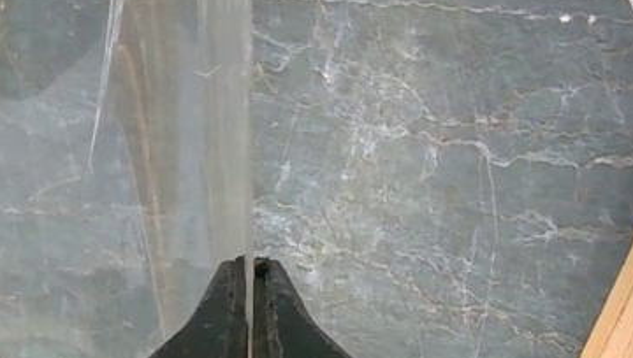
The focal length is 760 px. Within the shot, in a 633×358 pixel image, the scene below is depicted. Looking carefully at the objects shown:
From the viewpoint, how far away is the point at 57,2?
1.025 feet

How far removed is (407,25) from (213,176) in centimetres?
9.5

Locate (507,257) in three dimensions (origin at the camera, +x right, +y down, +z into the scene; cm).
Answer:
(5.9, 2.5, 24.2)

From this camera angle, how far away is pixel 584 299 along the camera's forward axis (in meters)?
0.233

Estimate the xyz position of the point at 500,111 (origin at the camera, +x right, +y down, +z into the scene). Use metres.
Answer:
(0.055, -0.020, 0.236)

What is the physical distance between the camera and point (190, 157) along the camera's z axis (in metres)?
0.294

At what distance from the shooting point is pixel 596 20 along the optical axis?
8.65 inches

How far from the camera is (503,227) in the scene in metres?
0.242

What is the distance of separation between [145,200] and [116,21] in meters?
0.073

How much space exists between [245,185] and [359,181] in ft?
0.153

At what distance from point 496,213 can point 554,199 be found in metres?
0.018

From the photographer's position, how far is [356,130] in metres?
0.259

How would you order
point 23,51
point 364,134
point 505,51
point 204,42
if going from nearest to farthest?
point 505,51
point 364,134
point 204,42
point 23,51

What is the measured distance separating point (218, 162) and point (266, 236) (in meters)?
0.033

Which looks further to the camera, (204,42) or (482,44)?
(204,42)

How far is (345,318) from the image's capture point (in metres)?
0.273

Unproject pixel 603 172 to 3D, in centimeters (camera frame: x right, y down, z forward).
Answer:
(8.2, -0.2, 22.5)

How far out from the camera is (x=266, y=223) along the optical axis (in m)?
0.282

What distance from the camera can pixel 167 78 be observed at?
293 millimetres

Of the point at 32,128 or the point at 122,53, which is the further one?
the point at 32,128

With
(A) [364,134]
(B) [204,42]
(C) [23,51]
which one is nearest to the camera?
(A) [364,134]

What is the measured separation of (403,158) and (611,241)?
0.067 metres

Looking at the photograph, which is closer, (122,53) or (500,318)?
(500,318)
